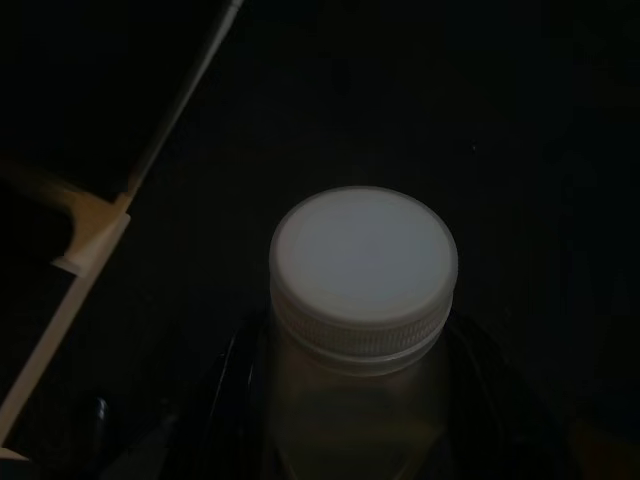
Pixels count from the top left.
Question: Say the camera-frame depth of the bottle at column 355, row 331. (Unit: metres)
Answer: About 0.063 metres

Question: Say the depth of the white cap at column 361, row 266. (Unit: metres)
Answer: About 0.071 metres

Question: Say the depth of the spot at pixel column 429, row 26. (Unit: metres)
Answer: About 0.426 metres

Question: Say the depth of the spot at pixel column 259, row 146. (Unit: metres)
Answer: About 0.404 metres

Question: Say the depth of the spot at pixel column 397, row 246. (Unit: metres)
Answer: About 0.075 metres

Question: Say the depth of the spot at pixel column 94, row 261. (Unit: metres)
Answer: About 0.394 metres

